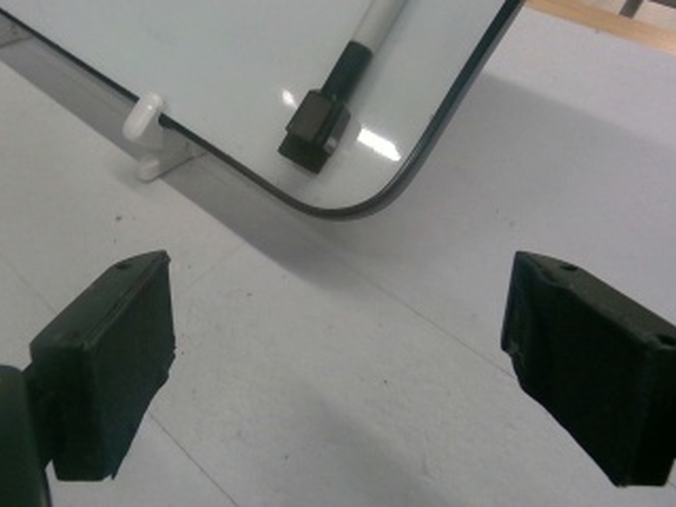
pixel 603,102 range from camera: 11.5 in
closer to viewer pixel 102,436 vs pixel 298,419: pixel 102,436
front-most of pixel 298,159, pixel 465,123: pixel 298,159
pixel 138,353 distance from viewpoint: 3.0 in
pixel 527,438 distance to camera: 6.1 in
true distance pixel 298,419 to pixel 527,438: 3.0 in
